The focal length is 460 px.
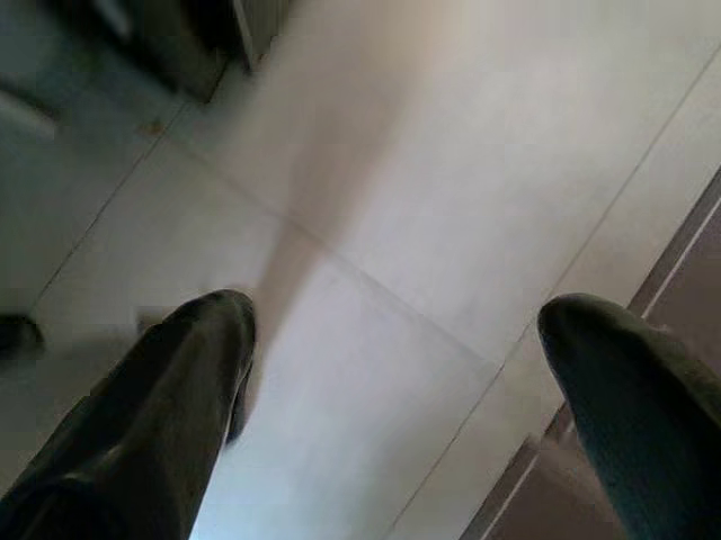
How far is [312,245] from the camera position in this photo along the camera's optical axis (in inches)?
24.29

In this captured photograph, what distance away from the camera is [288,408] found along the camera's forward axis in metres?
0.630

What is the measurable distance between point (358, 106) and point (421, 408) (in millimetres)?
424

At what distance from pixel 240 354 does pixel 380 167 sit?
548mm

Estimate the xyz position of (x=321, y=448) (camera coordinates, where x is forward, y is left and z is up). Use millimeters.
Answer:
(636, 54, -252)

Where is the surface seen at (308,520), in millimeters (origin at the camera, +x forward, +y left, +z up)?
(640, 73, -356)

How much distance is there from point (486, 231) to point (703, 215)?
0.314 metres

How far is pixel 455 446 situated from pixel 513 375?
0.129 metres

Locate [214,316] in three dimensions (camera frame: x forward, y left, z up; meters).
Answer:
(0.085, 0.027, -0.009)

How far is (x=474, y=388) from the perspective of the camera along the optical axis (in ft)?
2.094

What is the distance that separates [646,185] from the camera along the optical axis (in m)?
0.644

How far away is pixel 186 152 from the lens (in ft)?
1.953

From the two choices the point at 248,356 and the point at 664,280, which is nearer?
the point at 248,356

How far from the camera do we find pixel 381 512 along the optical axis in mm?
646

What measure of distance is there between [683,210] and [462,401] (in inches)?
16.46

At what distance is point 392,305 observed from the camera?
62.5cm

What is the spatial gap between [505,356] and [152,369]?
62.6 centimetres

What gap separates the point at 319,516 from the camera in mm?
642

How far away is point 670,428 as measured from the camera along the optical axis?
6.4 cm

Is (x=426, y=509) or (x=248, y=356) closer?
(x=248, y=356)

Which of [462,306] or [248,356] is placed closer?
[248,356]
